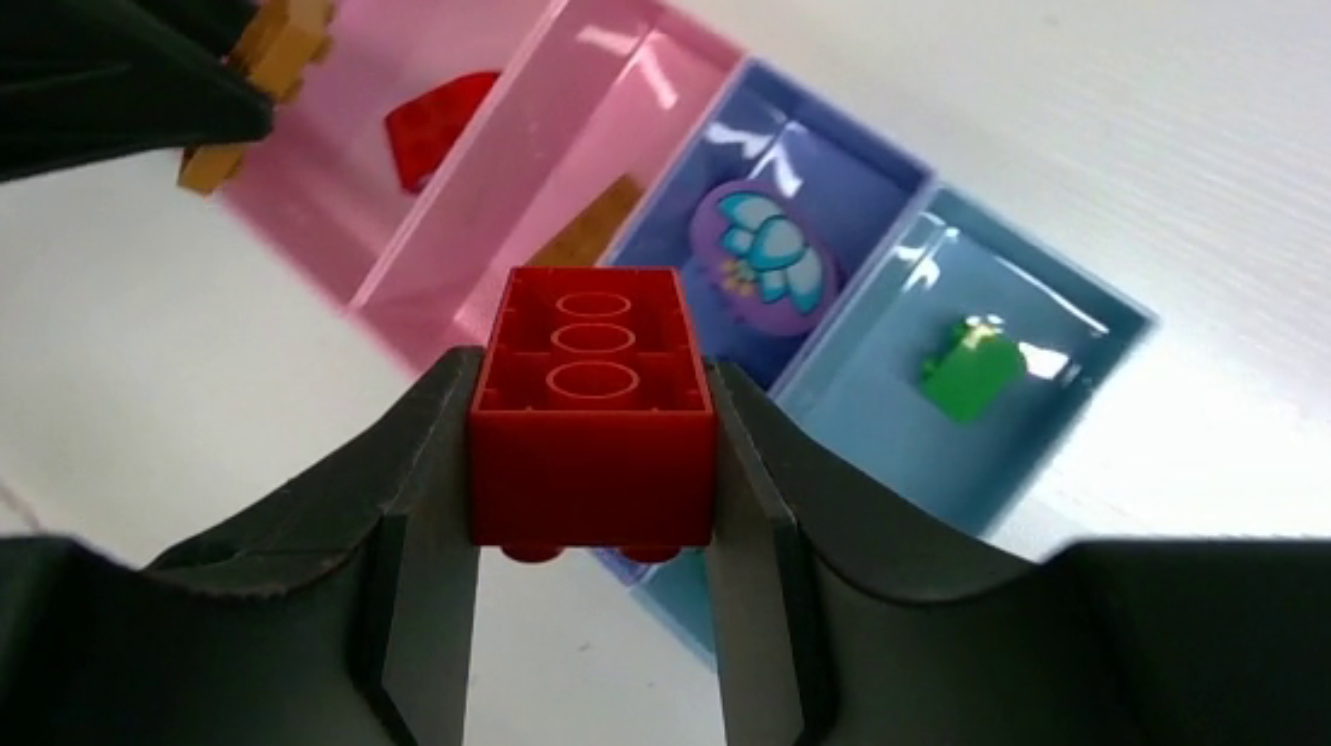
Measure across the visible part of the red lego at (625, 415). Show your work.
Actual size ≈ 3.1 cm
Opposite edges: (469, 415), (713, 415)
Size in pixels = 713 - 469 = 244 px
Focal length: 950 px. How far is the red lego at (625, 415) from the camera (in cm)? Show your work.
Distance = focal length × actual size / size in pixels = 950 × 3.1 / 244 = 12.1 cm
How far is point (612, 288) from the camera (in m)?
0.173
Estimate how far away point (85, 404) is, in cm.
50.8
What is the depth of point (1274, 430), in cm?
31.4
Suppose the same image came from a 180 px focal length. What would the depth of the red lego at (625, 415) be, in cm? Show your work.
Distance = focal length × actual size / size in pixels = 180 × 3.1 / 244 = 2.3 cm
